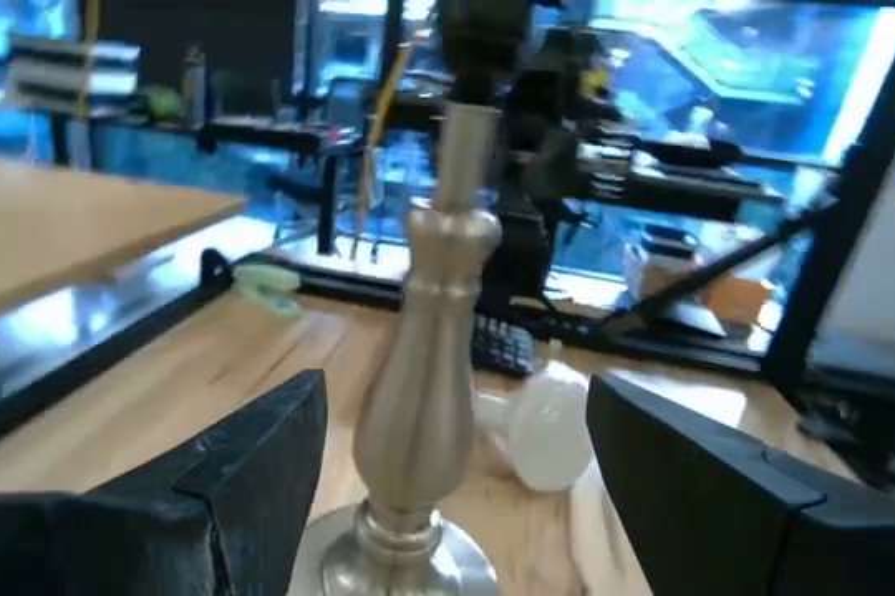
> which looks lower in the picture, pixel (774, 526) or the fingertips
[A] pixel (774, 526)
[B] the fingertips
A
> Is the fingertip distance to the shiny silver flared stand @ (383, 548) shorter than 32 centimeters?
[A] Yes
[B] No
A
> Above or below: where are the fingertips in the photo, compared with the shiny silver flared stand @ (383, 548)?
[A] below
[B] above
B
